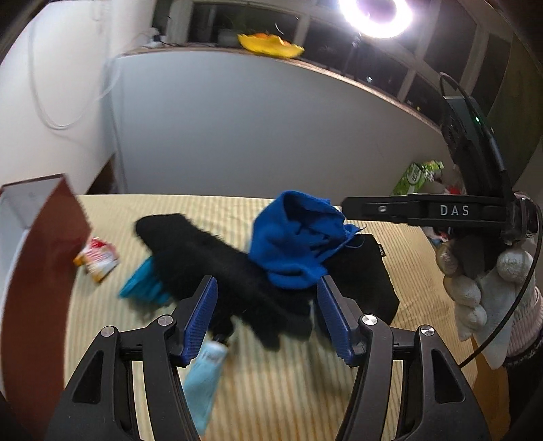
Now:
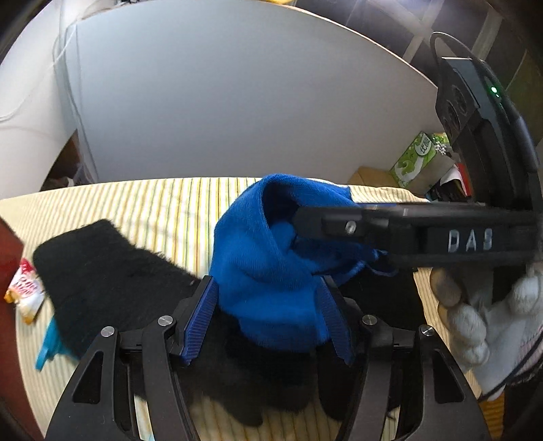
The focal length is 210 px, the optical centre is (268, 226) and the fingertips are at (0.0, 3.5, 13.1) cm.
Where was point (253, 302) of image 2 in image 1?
[275, 262]
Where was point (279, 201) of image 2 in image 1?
[293, 206]
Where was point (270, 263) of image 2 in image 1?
[287, 238]
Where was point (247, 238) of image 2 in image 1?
[274, 224]
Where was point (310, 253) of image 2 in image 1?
[309, 236]
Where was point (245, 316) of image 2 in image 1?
[271, 269]
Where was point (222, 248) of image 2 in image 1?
[259, 230]
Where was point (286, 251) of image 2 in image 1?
[295, 232]
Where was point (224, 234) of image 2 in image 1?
[259, 222]
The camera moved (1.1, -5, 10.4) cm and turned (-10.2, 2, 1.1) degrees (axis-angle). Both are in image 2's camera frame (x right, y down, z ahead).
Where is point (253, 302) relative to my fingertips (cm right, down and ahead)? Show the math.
Same point in image 1: (275, 262)
Lens distortion: small
With the camera's turn undone = (275, 262) rotated by (10.2, -2, -1.1) degrees = (268, 224)
Disparity in y = 224 - 302 = -78 px
Pixels from centre = 224 - 226 = -2 px
Depth = (focal length * move down - pixels from centre * move ahead) / disparity = (210 * (-5) - (-2) * 10.4) / (-78) = (-1050 - (-20.8)) / (-78) = -1029.2 / (-78) = 13.2 cm
Right of the camera: about -0.9 cm
Down from the camera: about 5.0 cm
From the fingertips = (right, down, depth) - fingertips = (-0.9, 5.0, 13.2) - (0.0, 3.5, 13.1) = (-0.9, 1.5, 0.1) cm
Between the fingers? maybe
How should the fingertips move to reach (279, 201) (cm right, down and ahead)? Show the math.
Same point in image 1: (293, 206)
Lens distortion: small
With the camera's turn undone = (293, 206) rotated by (10.2, -2, -1.1) degrees = (286, 167)
Disparity in y = 167 - 201 = -34 px
Pixels from centre = 167 - 226 = -59 px
Depth = (focal length * move down - pixels from centre * move ahead) / disparity = (210 * (-5) - (-59) * 10.4) / (-34) = (-1050 - (-613.6)) / (-34) = -436.4 / (-34) = 12.8 cm
Right of the camera = (x - centre x) * depth / focal length = (279 - 268) * 12.8 / 210 = 0.7 cm
Down from the camera = (y - centre y) * depth / focal length = (201 - 226) * 12.8 / 210 = -1.5 cm
From the fingertips = (right, down, depth) - fingertips = (0.7, -1.5, 12.8) - (0.0, 3.5, 13.1) = (0.7, -5.0, -0.3) cm
Between the fingers? no
